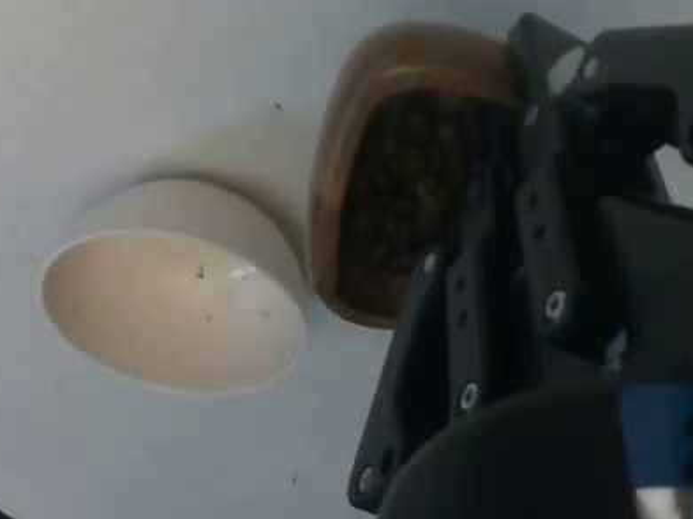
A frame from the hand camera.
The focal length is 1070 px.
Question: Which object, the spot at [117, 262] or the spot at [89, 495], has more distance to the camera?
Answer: spot at [89, 495]

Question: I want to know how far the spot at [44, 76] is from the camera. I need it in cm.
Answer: 45.4

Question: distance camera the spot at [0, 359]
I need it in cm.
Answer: 62.9

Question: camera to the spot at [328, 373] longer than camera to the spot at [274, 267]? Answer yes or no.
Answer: yes

